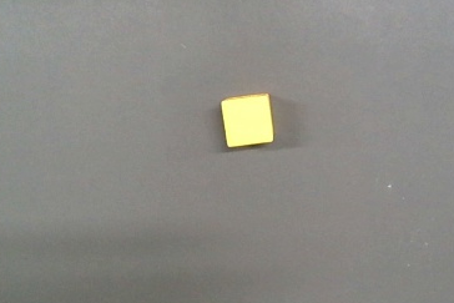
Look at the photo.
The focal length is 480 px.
**Find the true width of the block.**
0.049 m.

